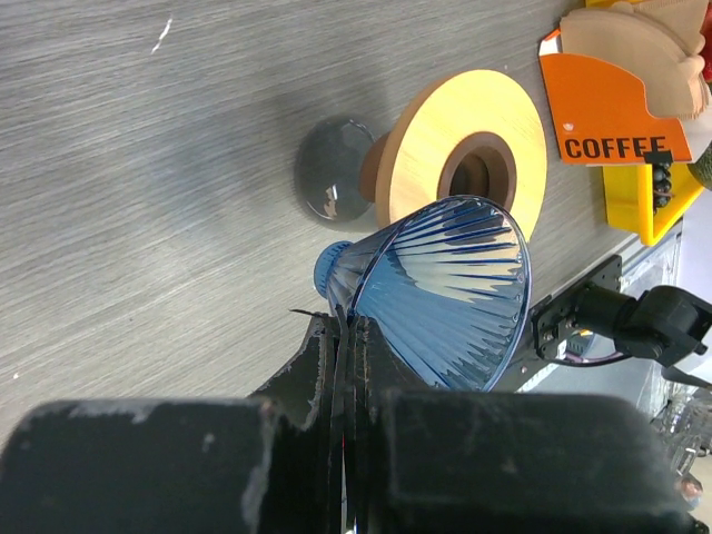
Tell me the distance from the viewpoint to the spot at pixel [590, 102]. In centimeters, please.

42.9 centimeters

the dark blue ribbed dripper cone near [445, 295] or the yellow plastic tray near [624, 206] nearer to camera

the dark blue ribbed dripper cone

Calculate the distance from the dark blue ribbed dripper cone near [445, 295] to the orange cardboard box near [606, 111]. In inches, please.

13.9 inches

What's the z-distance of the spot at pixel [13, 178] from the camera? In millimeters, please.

233 millimeters

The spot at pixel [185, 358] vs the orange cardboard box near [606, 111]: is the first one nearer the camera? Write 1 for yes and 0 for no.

1

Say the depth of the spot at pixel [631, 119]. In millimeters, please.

411 millimeters

